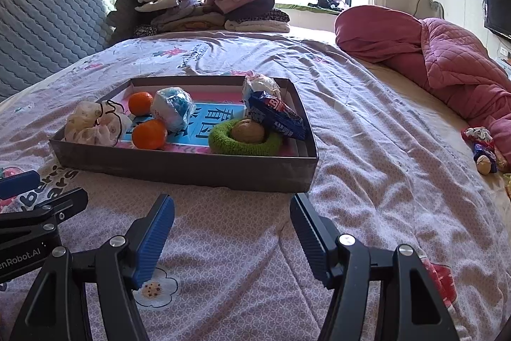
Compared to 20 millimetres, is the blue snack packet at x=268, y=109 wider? Yes.
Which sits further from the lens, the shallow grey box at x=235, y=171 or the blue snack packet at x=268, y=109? blue snack packet
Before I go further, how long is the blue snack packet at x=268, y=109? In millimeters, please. 64
